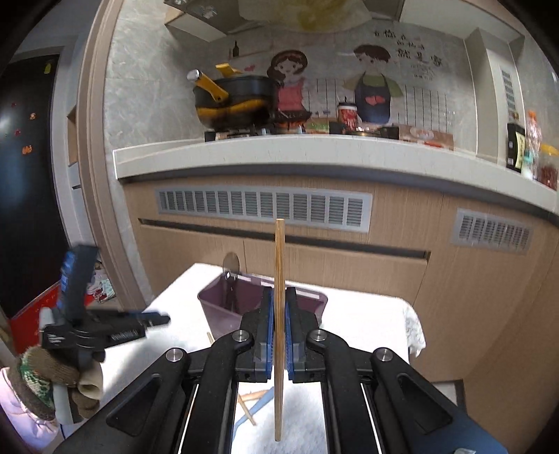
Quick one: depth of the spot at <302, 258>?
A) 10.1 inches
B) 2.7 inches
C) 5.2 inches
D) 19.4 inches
D)

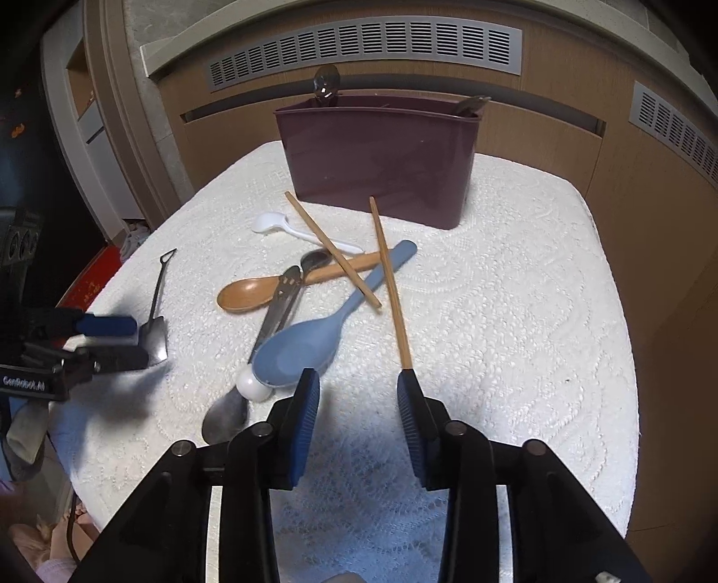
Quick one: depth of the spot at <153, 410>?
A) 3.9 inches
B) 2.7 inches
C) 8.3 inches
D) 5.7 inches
D)

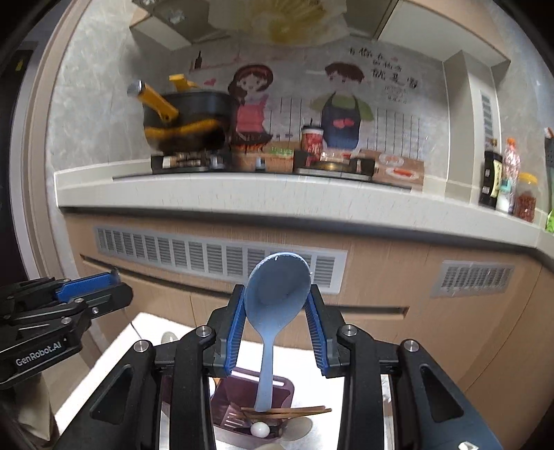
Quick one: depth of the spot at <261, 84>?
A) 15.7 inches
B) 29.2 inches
B)

